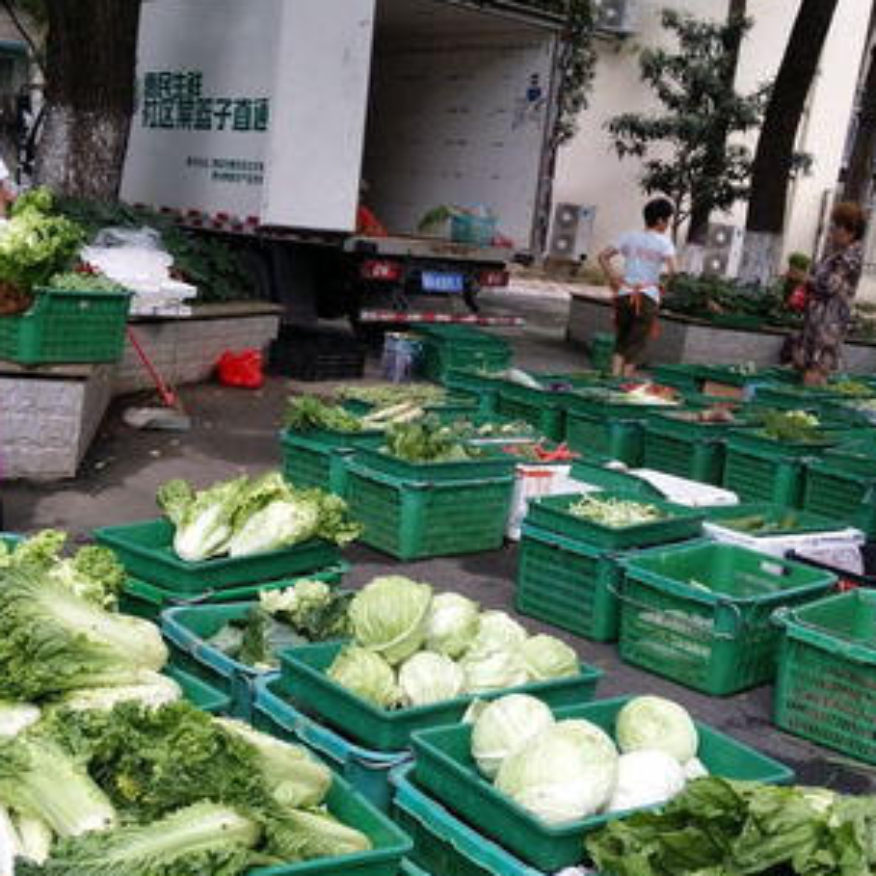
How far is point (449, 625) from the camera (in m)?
3.72
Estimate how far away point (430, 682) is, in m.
3.48
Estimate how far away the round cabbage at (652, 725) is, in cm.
327.5
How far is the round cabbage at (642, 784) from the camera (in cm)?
304.3
